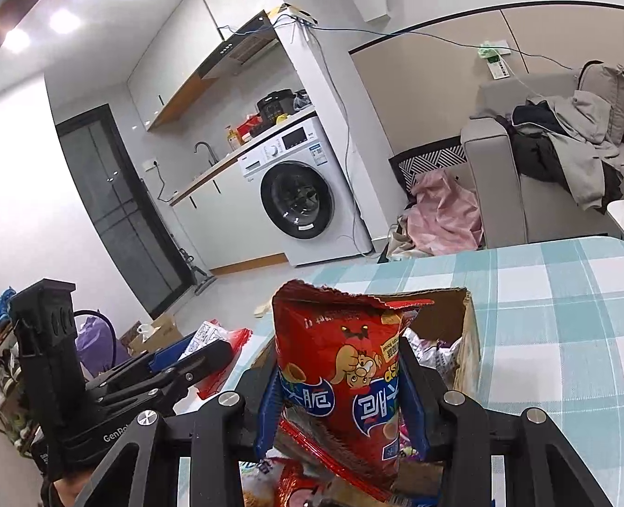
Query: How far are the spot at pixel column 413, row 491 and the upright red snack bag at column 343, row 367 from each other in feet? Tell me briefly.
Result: approx 0.6 feet
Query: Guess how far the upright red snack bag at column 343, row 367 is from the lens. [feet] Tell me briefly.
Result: Roughly 0.3 feet.
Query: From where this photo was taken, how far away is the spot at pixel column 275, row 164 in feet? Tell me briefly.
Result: 5.7 feet from the camera.
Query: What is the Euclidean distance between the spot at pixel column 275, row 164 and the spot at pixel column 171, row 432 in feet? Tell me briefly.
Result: Just about 5.9 feet.
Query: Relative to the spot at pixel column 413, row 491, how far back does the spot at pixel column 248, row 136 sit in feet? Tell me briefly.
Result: Looks like 6.2 feet.
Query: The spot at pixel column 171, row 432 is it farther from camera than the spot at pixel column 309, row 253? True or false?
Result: False.
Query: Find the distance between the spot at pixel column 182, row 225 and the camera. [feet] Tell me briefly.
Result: I'd estimate 9.1 feet.
